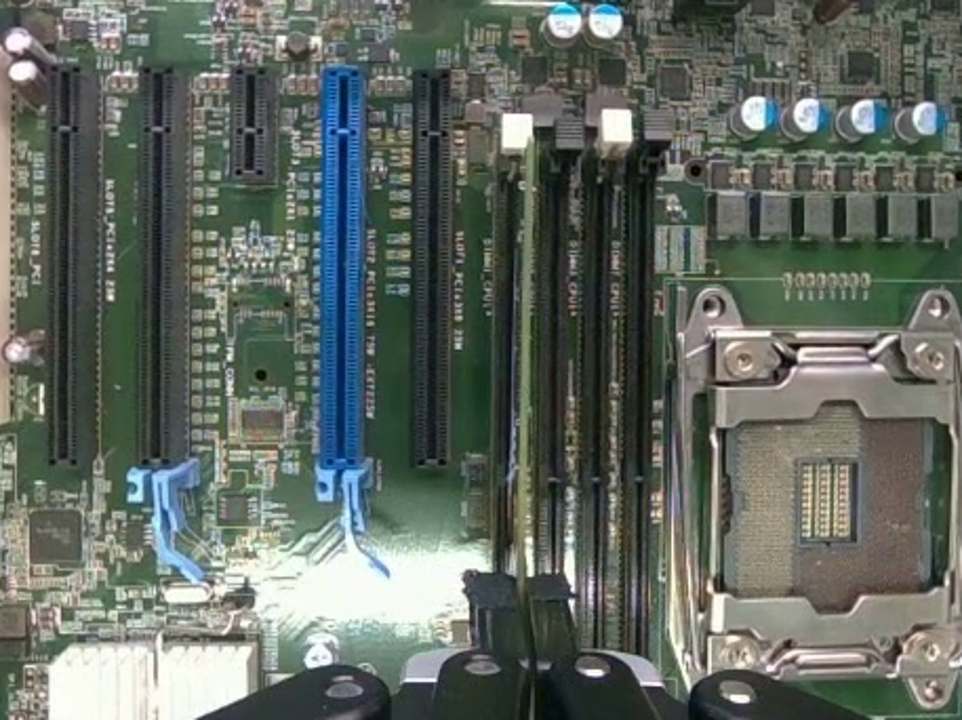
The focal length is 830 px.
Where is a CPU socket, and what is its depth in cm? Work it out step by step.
Position in the image: (832, 493)
Endpoints: (833, 677), (839, 329)
Apparent span = sqrt((839 - 833)^2 + (677 - 329)^2) = 348 px
Real span: about 8.3 cm
Depth = focal length * real span / apparent span = 830 * 8.3 / 348 = 19.8 cm
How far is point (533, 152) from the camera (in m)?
0.181
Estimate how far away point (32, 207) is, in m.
0.191
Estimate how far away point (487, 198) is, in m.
0.197
